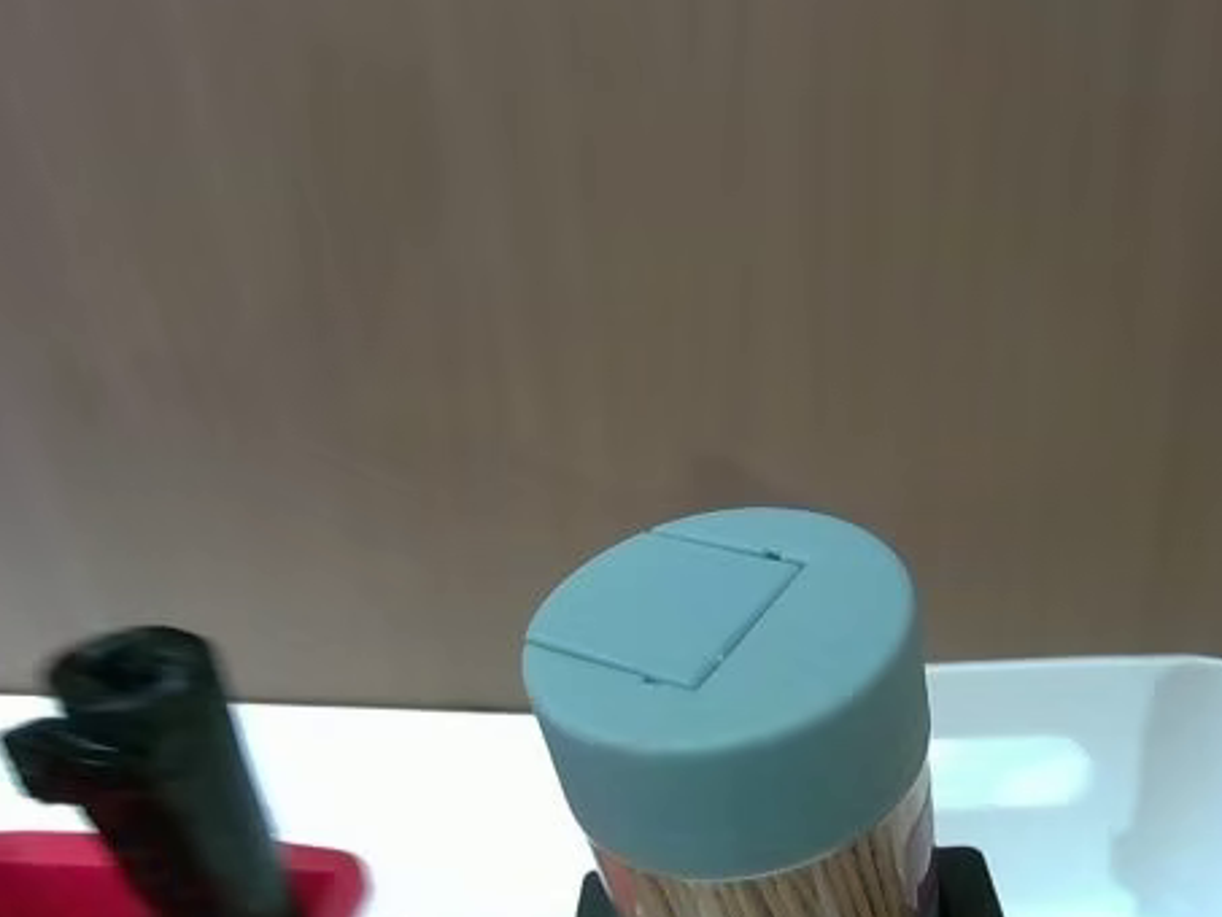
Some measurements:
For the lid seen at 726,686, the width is 4.2 cm.
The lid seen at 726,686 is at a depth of 11.1 cm.
